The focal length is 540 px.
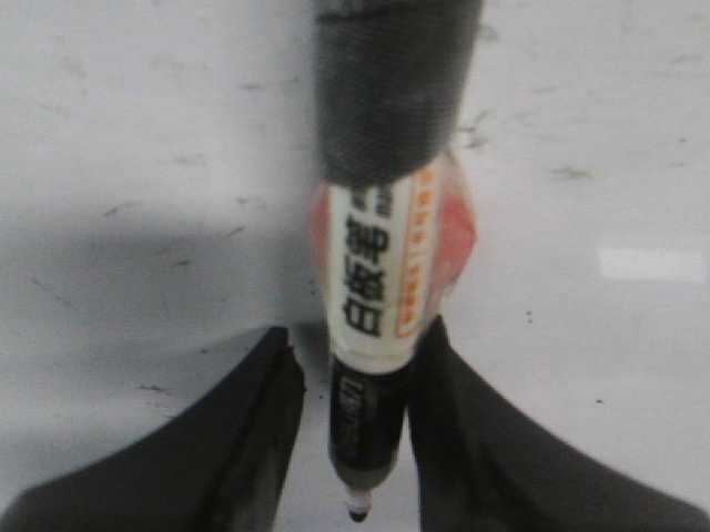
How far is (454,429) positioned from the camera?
0.255ft

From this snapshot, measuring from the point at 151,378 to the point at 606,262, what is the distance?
0.112m

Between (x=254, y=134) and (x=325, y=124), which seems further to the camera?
(x=254, y=134)

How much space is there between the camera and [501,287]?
0.116 meters

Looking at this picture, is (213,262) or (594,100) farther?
(213,262)

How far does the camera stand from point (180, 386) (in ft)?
0.464

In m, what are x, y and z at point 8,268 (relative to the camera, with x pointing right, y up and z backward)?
(-0.077, -0.006, -0.121)

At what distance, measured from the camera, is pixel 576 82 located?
0.291 ft

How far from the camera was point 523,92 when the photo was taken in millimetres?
90

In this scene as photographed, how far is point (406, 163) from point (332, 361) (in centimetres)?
4.0

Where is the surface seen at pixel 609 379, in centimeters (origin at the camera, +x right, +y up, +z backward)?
(6.0, -3.3, -13.0)

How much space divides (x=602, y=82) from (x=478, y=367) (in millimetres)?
72

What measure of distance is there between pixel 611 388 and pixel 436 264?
7.5 cm

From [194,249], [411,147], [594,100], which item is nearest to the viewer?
[411,147]

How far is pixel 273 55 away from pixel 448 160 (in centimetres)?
3.5

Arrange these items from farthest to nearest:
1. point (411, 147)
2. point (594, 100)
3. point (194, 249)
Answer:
point (194, 249), point (594, 100), point (411, 147)

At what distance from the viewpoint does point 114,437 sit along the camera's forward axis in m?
0.158

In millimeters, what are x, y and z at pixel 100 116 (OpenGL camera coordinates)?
(-46, 22, -98)

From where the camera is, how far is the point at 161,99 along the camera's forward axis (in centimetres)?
9.5

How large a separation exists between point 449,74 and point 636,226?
5.9 cm

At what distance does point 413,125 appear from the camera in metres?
0.067

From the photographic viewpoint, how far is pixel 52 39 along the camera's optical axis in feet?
0.296

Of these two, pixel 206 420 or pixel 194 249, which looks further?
pixel 194 249
